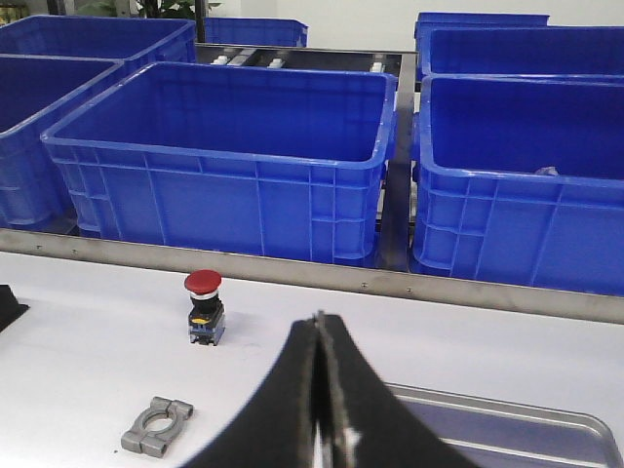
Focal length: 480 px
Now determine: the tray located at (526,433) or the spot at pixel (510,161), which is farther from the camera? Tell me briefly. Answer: That would be the spot at pixel (510,161).
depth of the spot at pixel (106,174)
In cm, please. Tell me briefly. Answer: It's about 60 cm away.
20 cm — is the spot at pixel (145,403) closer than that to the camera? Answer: No
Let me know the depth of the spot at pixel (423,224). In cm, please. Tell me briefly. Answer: The spot at pixel (423,224) sits about 57 cm away.
